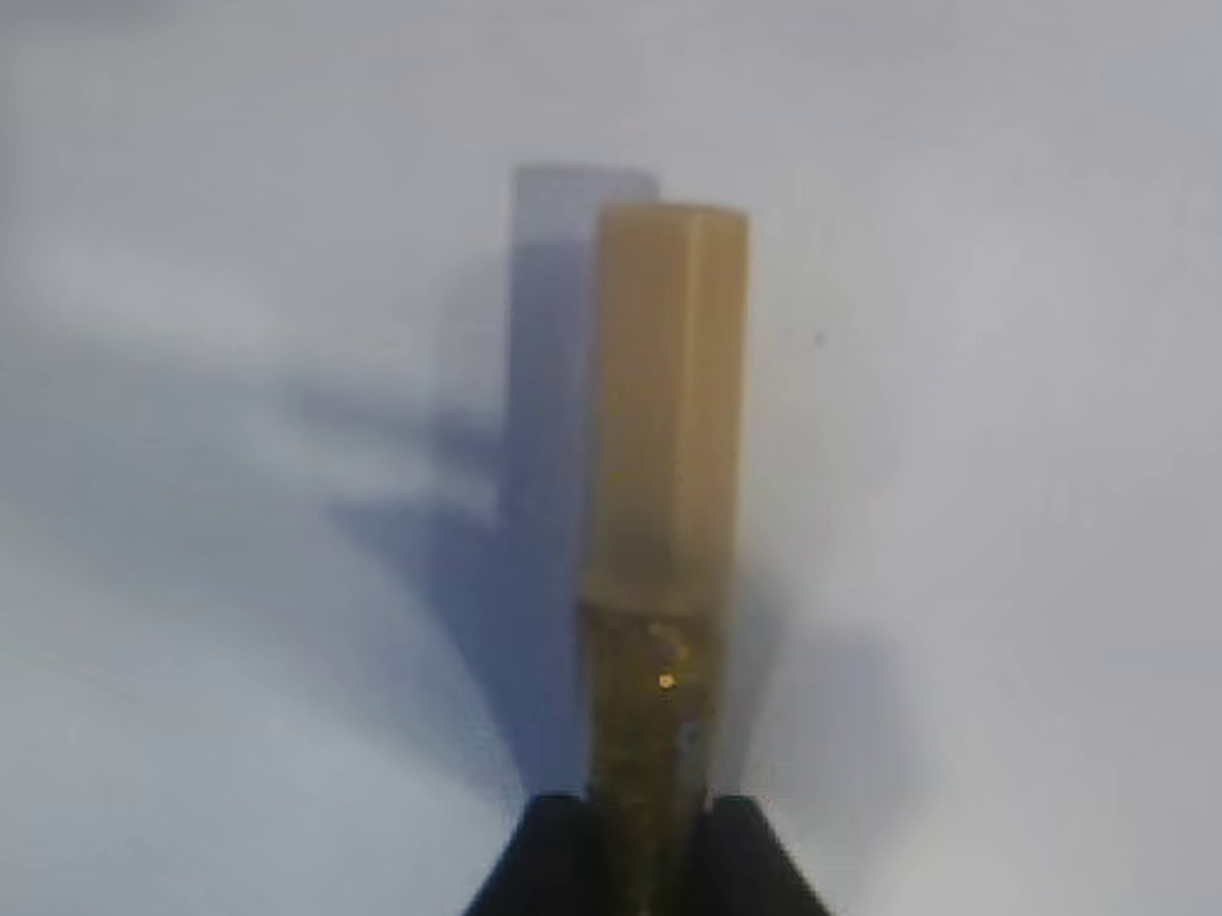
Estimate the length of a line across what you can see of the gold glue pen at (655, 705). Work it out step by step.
Real size ~ 1.1 cm
Edge pixels: (589, 702), (712, 708)
Size in pixels = sqrt((712 - 589)**2 + (708 - 702)**2) = 123 px
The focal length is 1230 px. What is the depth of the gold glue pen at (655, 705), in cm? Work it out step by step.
Distance from the camera = focal length * real size / size in pixels = 1230 * 1.1 / 123 = 11.0 cm
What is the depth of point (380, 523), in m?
0.115
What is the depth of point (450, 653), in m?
0.120
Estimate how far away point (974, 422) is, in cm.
11.7
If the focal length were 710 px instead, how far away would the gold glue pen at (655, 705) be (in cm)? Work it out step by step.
Distance from the camera = focal length * real size / size in pixels = 710 * 1.1 / 123 = 6.3 cm
